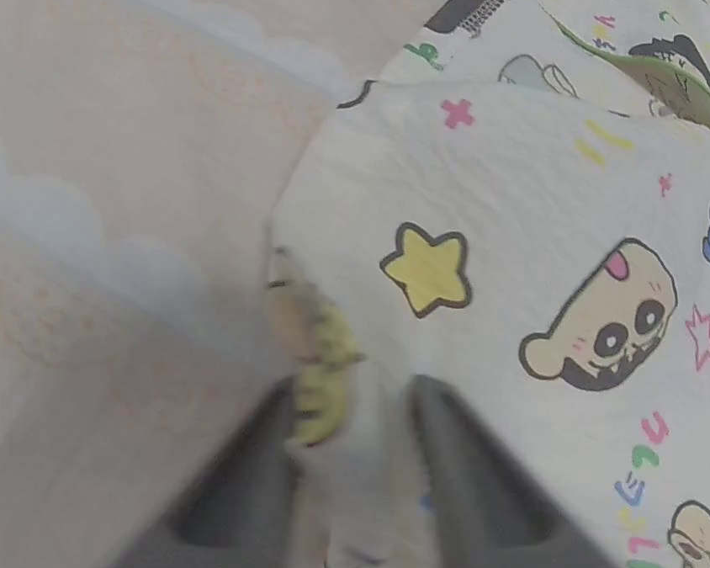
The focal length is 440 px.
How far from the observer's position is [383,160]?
3.85 inches

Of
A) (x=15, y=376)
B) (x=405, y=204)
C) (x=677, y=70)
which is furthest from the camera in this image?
(x=677, y=70)

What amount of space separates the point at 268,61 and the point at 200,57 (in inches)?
0.76

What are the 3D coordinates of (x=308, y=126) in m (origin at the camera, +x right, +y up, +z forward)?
(-0.012, 0.040, 0.106)

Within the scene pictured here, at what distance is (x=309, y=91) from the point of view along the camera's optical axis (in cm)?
11.0

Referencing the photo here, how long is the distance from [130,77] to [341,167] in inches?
2.38

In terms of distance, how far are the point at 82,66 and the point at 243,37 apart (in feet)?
0.15

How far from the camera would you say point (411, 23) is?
0.13 metres

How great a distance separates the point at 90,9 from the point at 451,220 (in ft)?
0.39

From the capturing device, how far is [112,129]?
0.09 meters

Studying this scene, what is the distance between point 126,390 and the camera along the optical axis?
3.05 inches

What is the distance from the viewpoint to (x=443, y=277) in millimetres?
101

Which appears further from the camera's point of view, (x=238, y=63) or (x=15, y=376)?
(x=238, y=63)

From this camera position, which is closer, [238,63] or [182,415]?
[182,415]

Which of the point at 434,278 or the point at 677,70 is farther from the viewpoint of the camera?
the point at 677,70

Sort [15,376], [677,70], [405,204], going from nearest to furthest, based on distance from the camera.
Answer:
1. [15,376]
2. [405,204]
3. [677,70]

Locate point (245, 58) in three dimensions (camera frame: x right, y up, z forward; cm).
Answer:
(-3.1, 6.1, 10.8)

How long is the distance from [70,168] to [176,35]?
0.164ft

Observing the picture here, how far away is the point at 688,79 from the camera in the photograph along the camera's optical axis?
15.5 centimetres

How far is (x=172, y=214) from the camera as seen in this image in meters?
0.09

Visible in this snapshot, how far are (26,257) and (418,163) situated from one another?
0.09 meters

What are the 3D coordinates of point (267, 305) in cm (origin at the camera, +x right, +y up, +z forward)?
(-1.8, -0.5, 9.1)

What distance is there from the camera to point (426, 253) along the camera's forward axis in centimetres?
9.9
